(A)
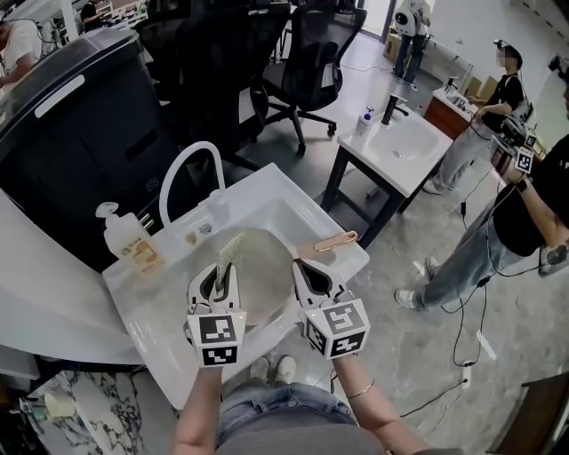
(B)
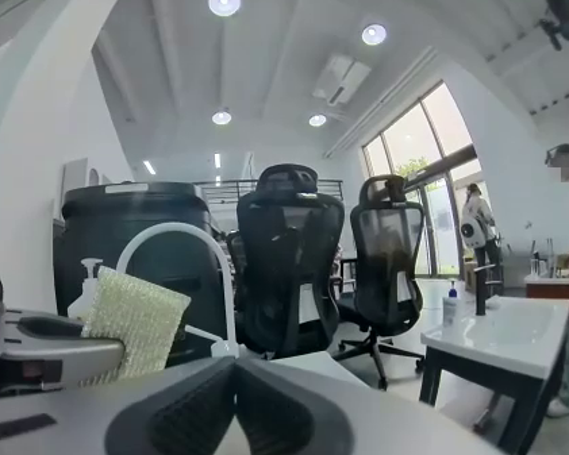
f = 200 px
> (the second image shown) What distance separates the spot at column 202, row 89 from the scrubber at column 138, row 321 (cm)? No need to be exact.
distance from the spot at column 202, row 89 to the scrubber at column 138, row 321 is roughly 570 centimetres
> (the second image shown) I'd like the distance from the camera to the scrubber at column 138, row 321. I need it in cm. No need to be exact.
Relative to the camera, the scrubber at column 138, row 321 sits at a depth of 14 centimetres.
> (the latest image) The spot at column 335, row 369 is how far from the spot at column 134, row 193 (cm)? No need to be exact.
The segment joining the spot at column 134, row 193 and the spot at column 335, row 369 has a length of 70 centimetres.
